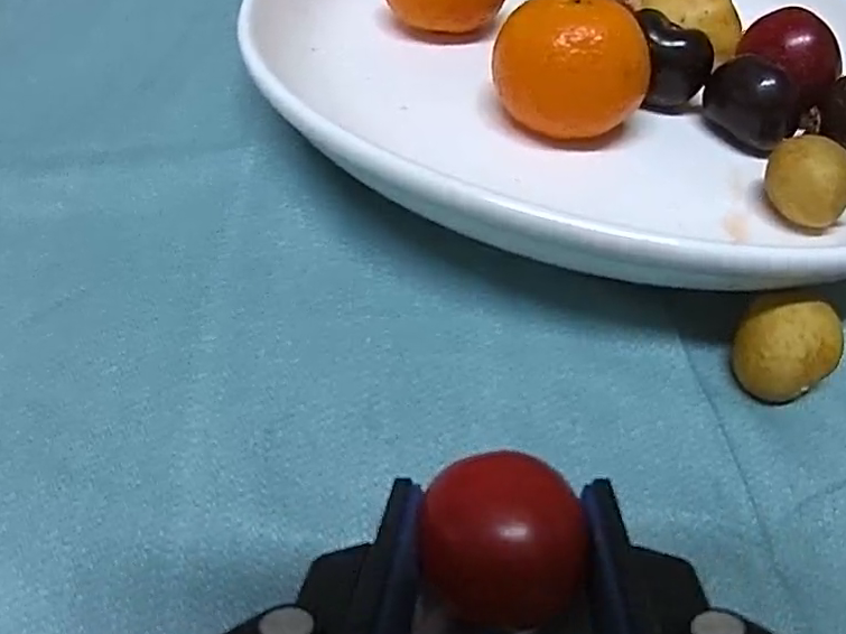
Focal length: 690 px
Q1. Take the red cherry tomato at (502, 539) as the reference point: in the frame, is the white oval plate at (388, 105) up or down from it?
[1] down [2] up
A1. 2

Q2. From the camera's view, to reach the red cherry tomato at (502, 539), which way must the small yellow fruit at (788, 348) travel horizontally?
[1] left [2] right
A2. 1

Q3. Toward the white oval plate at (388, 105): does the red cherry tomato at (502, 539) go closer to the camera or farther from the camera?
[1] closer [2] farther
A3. 2

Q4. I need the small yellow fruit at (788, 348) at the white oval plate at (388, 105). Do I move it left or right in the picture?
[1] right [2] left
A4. 2

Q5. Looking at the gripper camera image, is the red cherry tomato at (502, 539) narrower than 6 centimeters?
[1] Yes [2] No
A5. 1

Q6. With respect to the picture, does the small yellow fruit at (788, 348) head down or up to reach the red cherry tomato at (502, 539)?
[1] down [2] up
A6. 1

